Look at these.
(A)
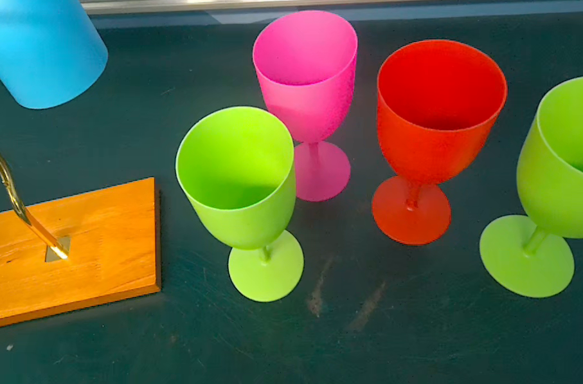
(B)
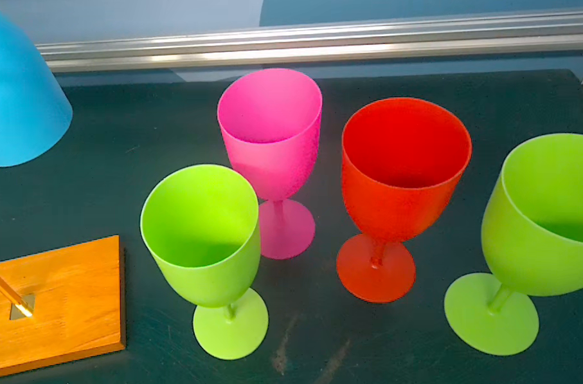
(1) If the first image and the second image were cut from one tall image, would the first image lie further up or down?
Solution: down
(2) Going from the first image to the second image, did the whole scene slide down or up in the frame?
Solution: down
